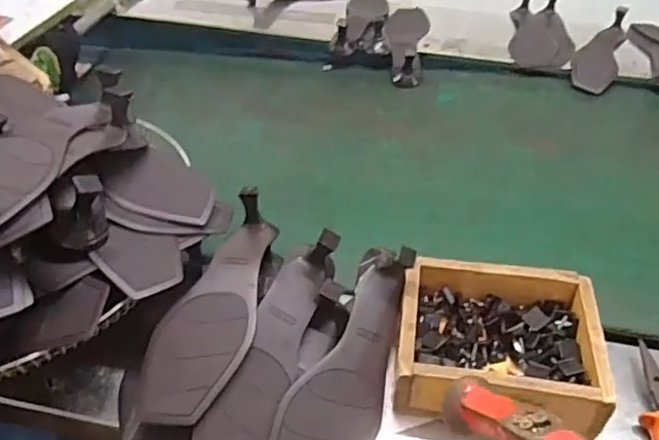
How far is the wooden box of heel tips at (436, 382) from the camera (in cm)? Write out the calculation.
Endpoints: (395, 358), (609, 359)
True size ≈ 20.2 cm
Size in the image = sqrt((609 - 395)^2 + (359 - 358)^2) = 214 px
Focal length ≈ 580 px
Distance from the camera = focal length * true size / size in the image = 580 * 20.2 / 214 = 54.7 cm
